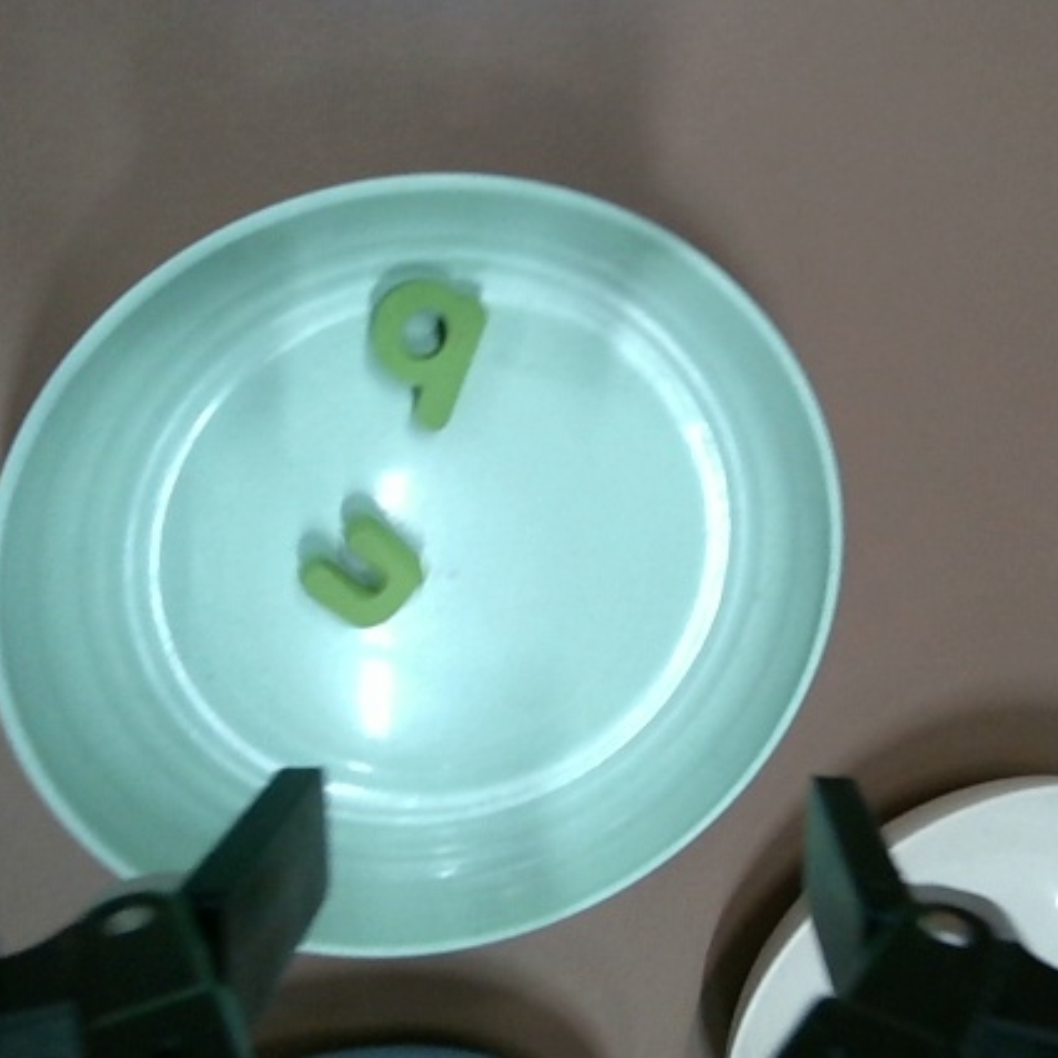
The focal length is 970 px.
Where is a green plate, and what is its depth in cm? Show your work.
Location: (430, 490)
Endpoints: (37, 406), (794, 710)
Apparent size = √((794 − 37)² + (710 − 406)²) = 816 px
Physical size ≈ 19.7 cm
Distance = focal length × physical size ÷ apparent size = 970 × 19.7 ÷ 816 = 23.4 cm
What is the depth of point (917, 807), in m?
0.333
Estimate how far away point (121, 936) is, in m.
0.105
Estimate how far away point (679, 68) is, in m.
0.230
